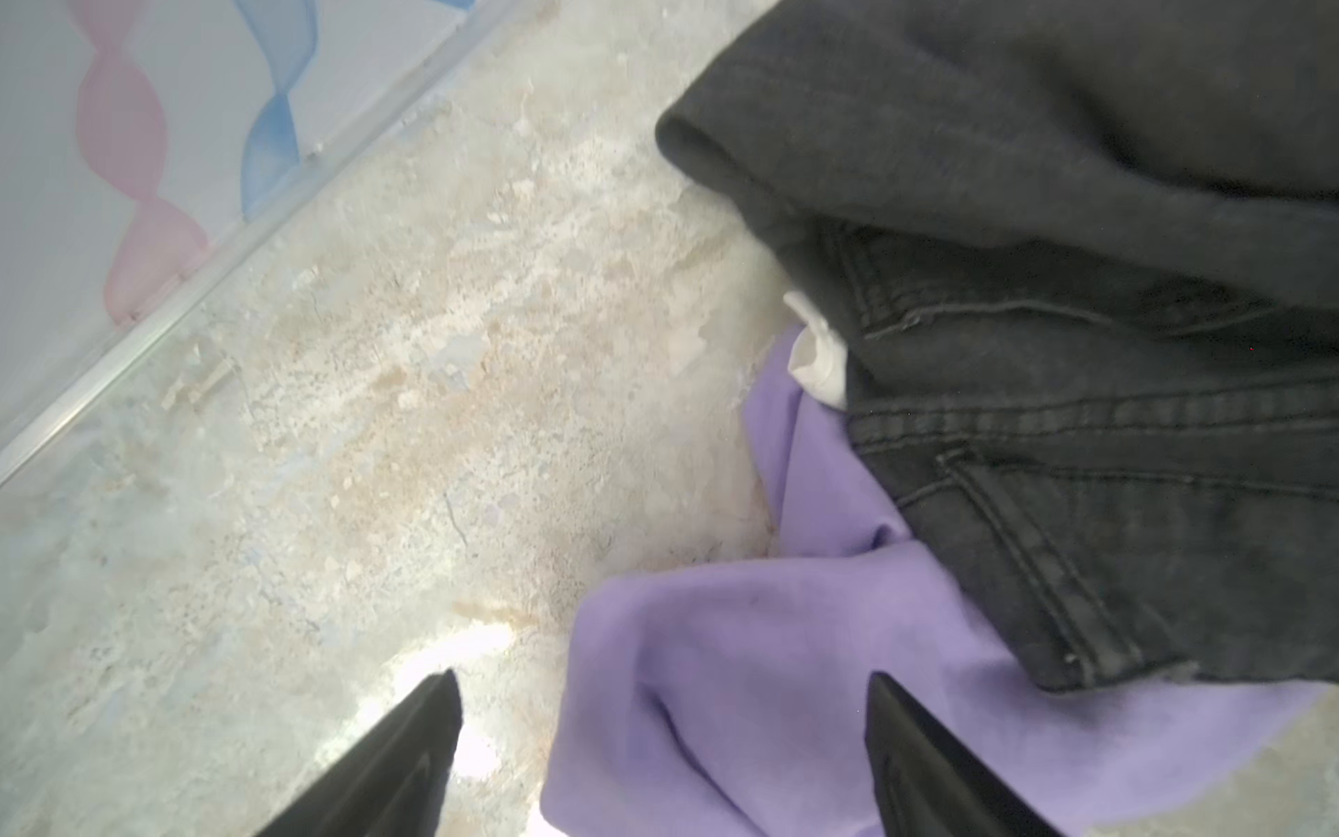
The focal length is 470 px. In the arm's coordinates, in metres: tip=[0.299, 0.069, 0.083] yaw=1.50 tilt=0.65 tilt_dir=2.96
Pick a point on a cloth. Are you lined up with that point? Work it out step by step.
Cloth: at (764, 629)
Spot straight below the gripper: (638, 623)
Error right in the image ≈ 0.030 m
Error up in the image ≈ 0.007 m
Image right, in the arm's axes = (cos(yaw), sin(yaw)) = (cos(1.50), sin(1.50)) = (0.071, 0.997)
Image up, in the arm's axes = (-sin(yaw), cos(yaw)) = (-0.997, 0.071)
Move = error right × image right + error up × image up = 0.030 × (0.071, 0.997) + 0.007 × (-0.997, 0.071) = (-0.005, 0.030) m
New position = tip + move = (0.299, 0.069) + (-0.005, 0.030) = (0.294, 0.099) m
Distance to move = √((-0.005)² + 0.030²) = 0.030 m
Lined up (within 0.02 m)? 0.030 ≥ 0.02, so no
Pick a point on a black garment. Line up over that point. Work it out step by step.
Black garment: at (1039, 187)
Spot straight below the gripper: (638, 623)
Error right in the image ≈ 0.091 m
Error up in the image ≈ 0.105 m
Image right, in the arm's axes = (cos(yaw), sin(yaw)) = (cos(1.50), sin(1.50)) = (0.071, 0.997)
Image up, in the arm's axes = (-sin(yaw), cos(yaw)) = (-0.997, 0.071)
Move = error right × image right + error up × image up = 0.091 × (0.071, 0.997) + 0.105 × (-0.997, 0.071) = (-0.098, 0.098) m
New position = tip + move = (0.299, 0.069) + (-0.098, 0.098) = (0.201, 0.167) m
Distance to move = √((-0.098)² + 0.098²) = 0.139 m
Lined up already (within 0.02 m)? 0.139 ≥ 0.02, so no
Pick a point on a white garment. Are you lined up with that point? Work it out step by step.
White garment: at (816, 364)
Spot straight below the gripper: (638, 623)
Error right in the image ≈ 0.054 m
Error up in the image ≈ 0.077 m
Image right, in the arm's axes = (cos(yaw), sin(yaw)) = (cos(1.50), sin(1.50)) = (0.071, 0.997)
Image up, in the arm's axes = (-sin(yaw), cos(yaw)) = (-0.997, 0.071)
Move = error right × image right + error up × image up = 0.054 × (0.071, 0.997) + 0.077 × (-0.997, 0.071) = (-0.073, 0.059) m
New position = tip + move = (0.299, 0.069) + (-0.073, 0.059) = (0.226, 0.128) m
Distance to move = √((-0.073)² + 0.059²) = 0.094 m
Lined up (within 0.02 m)? 0.094 ≥ 0.02, so no
